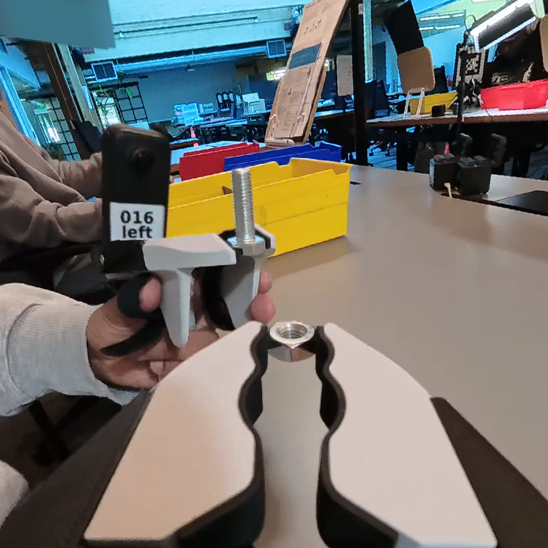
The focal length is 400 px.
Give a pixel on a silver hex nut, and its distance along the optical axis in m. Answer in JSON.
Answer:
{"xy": [291, 339], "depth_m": 0.134}

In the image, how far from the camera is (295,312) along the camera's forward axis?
1.426 feet

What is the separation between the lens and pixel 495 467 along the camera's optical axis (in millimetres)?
70

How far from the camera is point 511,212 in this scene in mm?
641

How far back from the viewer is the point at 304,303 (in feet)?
1.48

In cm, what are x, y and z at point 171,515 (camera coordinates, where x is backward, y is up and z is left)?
(-6.2, -4.1, 1.7)

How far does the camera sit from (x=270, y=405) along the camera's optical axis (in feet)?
0.96

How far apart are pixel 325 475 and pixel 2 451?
5.701 feet

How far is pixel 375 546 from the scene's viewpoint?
59mm

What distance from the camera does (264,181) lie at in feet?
2.57

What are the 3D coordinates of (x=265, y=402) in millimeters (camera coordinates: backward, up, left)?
(-297, -103, 5)

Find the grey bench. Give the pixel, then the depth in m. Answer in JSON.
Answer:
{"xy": [513, 338], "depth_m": 0.322}

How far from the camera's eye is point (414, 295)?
42.6 cm
